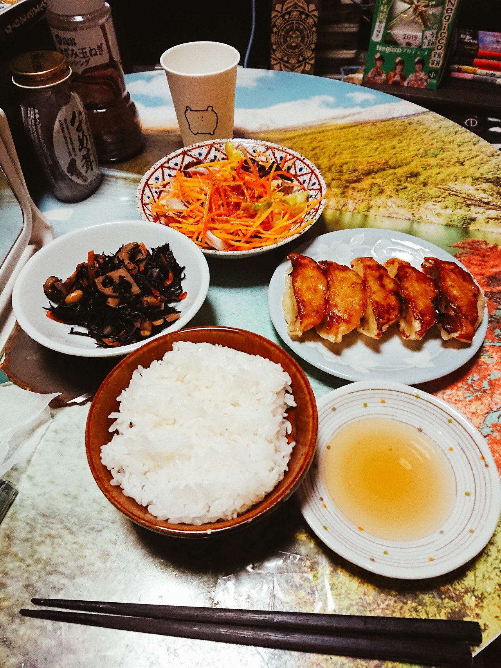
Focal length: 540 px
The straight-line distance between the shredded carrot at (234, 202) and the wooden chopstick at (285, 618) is 31.6 cm.
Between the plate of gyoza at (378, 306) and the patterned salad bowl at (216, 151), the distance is 22.9 cm.
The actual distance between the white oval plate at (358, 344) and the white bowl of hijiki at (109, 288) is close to 17.8 cm.
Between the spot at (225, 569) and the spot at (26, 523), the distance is 11.9 cm.
